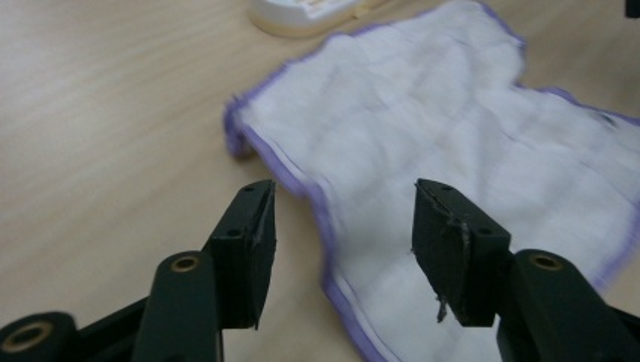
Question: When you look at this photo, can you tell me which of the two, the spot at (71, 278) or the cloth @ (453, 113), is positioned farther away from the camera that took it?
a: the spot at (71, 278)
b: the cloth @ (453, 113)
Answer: b

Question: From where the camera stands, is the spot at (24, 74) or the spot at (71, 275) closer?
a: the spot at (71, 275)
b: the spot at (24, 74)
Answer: a

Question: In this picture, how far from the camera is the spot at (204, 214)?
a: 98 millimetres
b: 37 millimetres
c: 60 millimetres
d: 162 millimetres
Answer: d

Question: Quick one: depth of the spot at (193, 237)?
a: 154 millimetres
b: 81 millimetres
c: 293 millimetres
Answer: a

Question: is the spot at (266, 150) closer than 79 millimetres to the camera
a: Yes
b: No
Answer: b

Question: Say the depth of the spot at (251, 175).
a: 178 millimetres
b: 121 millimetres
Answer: a

